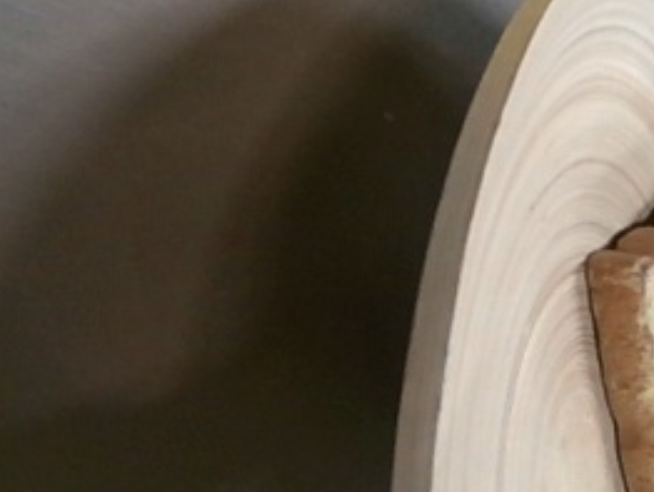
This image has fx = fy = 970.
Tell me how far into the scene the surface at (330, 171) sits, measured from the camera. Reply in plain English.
From the viewpoint of this photo, the surface at (330, 171) is 9.7 in away.
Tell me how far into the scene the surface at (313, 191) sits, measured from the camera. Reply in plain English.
From the viewpoint of this photo, the surface at (313, 191) is 9.6 in away.
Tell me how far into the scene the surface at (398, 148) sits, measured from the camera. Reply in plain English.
From the viewpoint of this photo, the surface at (398, 148) is 10.5 in away.
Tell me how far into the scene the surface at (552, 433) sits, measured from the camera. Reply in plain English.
From the viewpoint of this photo, the surface at (552, 433) is 9.1 in away.
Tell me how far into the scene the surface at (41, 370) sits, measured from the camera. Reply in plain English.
From the viewpoint of this photo, the surface at (41, 370) is 7.5 in away.
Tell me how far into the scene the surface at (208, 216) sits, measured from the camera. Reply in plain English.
From the viewpoint of this photo, the surface at (208, 216) is 8.6 in away.
